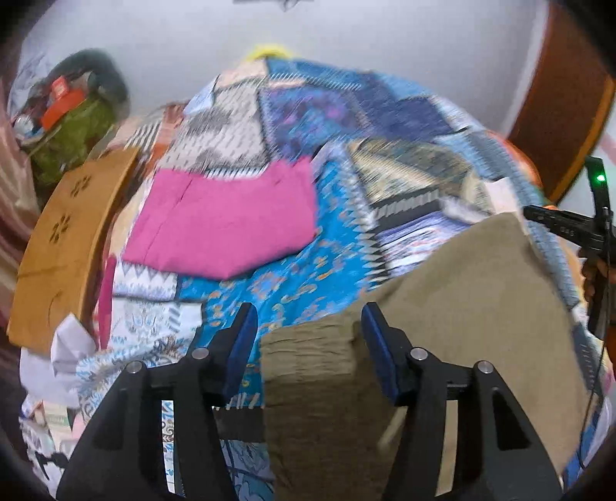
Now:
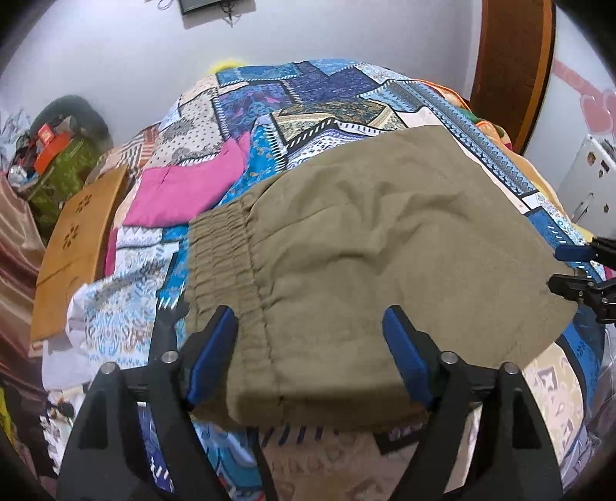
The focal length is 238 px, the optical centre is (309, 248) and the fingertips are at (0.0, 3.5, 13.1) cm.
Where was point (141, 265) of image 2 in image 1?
[152, 345]
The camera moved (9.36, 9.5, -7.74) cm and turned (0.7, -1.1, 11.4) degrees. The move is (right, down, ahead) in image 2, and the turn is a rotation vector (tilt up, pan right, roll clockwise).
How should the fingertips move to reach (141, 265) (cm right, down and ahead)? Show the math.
Same point in image 1: (152, 345)
Lens distortion: too large to triangulate
Estimated depth ≈ 24.6 cm
Right of the camera ≈ -21.3 cm
Down from the camera ≈ 2.2 cm
Offset = (right, down, depth) − fingertips = (-21.3, 2.2, 24.6) − (0.0, 3.5, 13.1) = (-21.3, -1.3, 11.5) cm
Between the fingers? no
